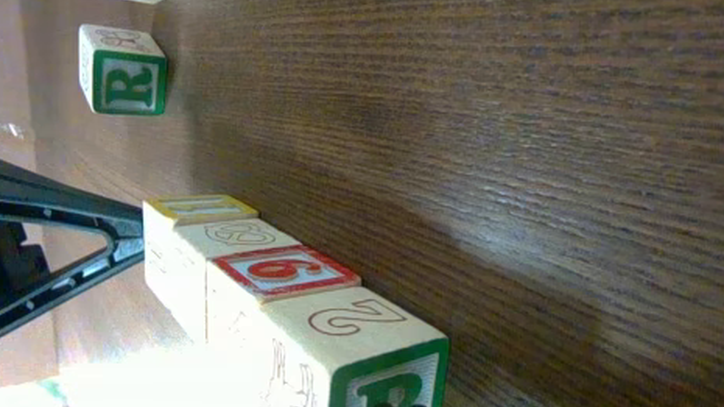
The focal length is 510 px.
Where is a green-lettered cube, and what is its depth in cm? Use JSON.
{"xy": [123, 58], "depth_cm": 22.0}
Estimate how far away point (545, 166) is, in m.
0.09
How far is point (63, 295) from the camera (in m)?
0.18
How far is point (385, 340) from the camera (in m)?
0.10
